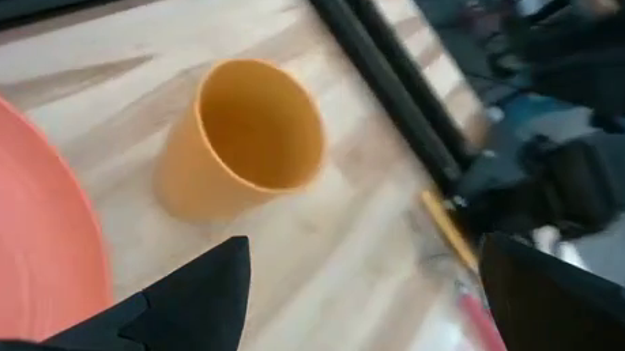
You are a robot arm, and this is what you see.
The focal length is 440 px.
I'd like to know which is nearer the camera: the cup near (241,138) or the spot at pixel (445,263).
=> the cup near (241,138)
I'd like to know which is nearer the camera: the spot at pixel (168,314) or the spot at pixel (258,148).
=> the spot at pixel (168,314)
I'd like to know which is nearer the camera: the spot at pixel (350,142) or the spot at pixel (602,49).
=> the spot at pixel (602,49)
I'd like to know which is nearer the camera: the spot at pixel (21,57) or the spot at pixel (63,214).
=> the spot at pixel (63,214)
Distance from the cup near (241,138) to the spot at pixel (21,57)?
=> 5.5 inches
